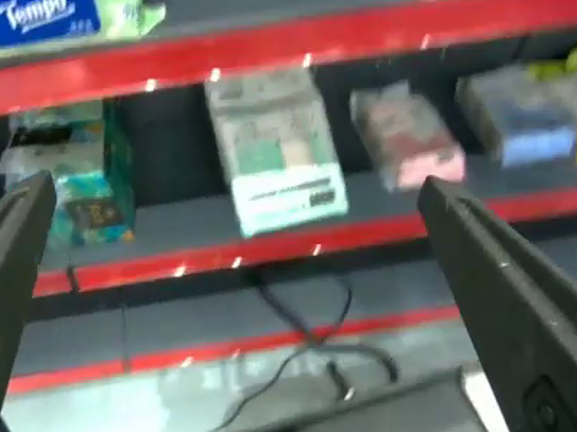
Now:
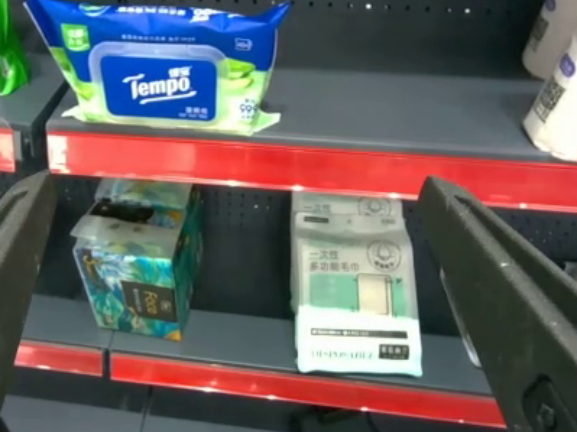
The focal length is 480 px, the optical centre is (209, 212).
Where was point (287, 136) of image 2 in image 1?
[177, 30]
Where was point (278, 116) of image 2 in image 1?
[163, 10]
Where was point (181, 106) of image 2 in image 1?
[65, 25]
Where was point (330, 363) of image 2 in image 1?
[271, 221]
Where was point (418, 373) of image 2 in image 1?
[345, 210]
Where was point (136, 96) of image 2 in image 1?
[16, 25]
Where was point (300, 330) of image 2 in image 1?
[238, 200]
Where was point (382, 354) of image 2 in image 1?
[313, 202]
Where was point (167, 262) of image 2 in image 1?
[99, 173]
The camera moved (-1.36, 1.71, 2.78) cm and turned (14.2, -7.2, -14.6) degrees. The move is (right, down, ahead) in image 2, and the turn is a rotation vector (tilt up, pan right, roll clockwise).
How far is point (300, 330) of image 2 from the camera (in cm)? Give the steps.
Same point in image 1: (238, 200)
Lens distortion: small
Without the rotation = (238, 200) rotated by (-14.2, 7.2, 14.6) degrees = (287, 336)
Disparity in x = 287 - 300 = -13 px
Pixels from centre = 287 - 209 = 78 px
Depth = (focal length * move right - pixels from centre * move ahead) / disparity = (480 * (-1.36) - 78 * 2.78) / (-13) = (-652.8 - 216.84) / (-13) = -869.64 / (-13) = 66.9 cm
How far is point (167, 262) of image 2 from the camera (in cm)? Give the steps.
Same point in image 1: (99, 173)
Lens distortion: small
Without the rotation = (99, 173) rotated by (-14.2, 7.2, 14.6) degrees = (158, 273)
Disparity in y = 273 - 262 = 11 px
Pixels from centre = 273 - 212 = 61 px
Depth = (focal length * move down - pixels from centre * move ahead) / disparity = (480 * 1.71 - 61 * 2.78) / 11 = (820.8 - 169.58) / 11 = 651.22 / 11 = 59.2 cm
